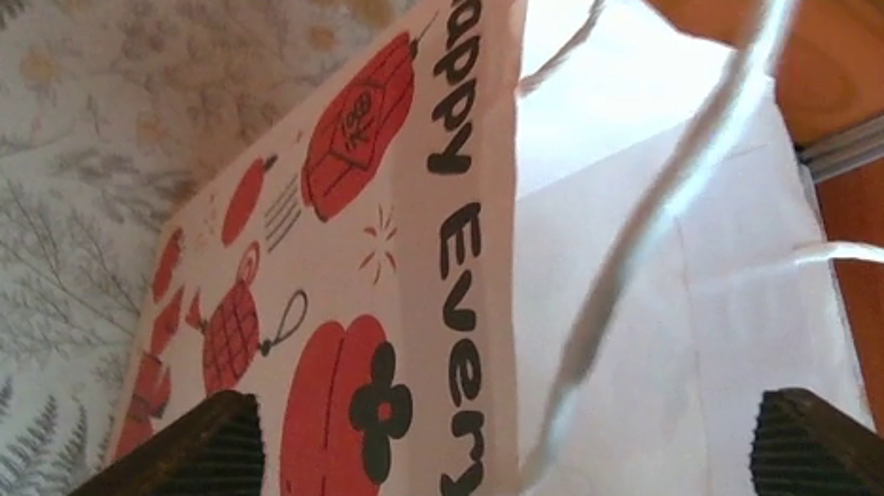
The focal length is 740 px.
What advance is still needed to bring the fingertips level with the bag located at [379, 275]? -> 0.077 m
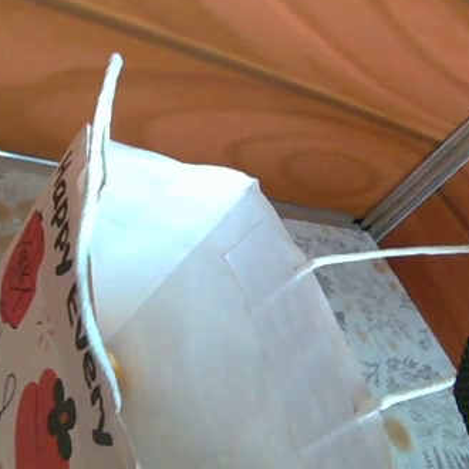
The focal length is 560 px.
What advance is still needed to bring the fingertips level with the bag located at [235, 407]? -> 0.144 m
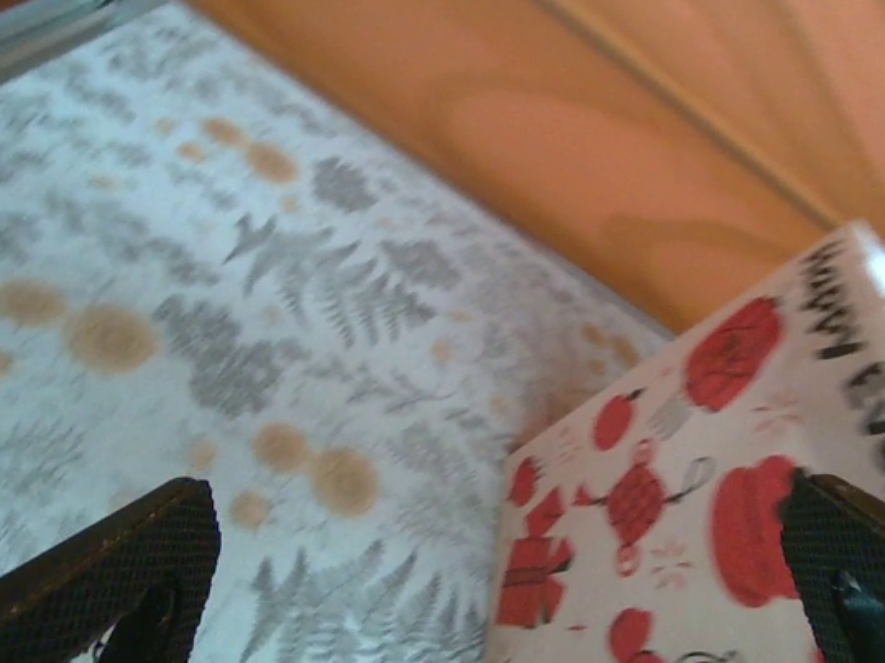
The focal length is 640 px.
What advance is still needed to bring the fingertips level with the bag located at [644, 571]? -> 0.119 m
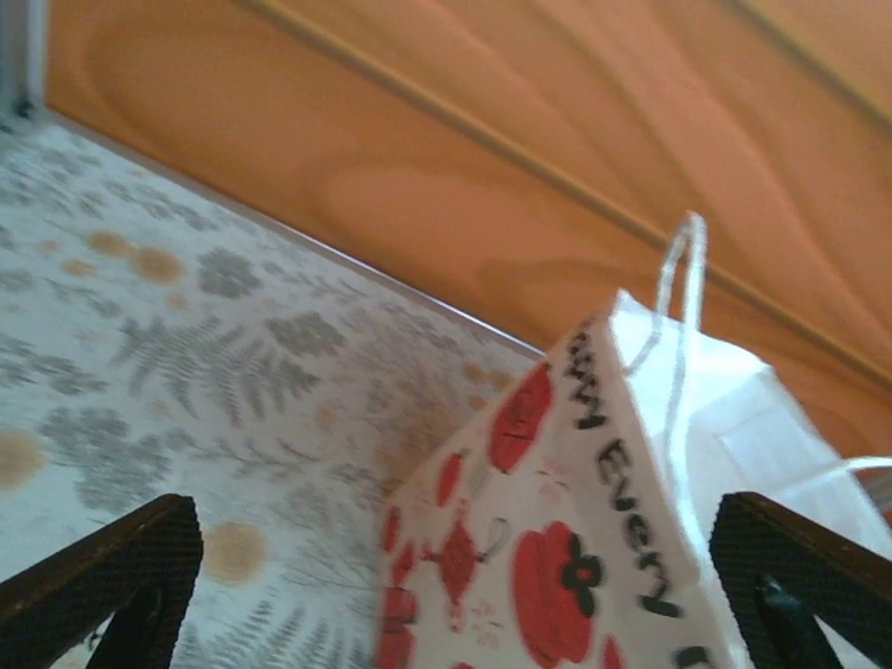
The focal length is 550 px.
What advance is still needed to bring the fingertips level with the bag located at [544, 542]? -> 0.098 m
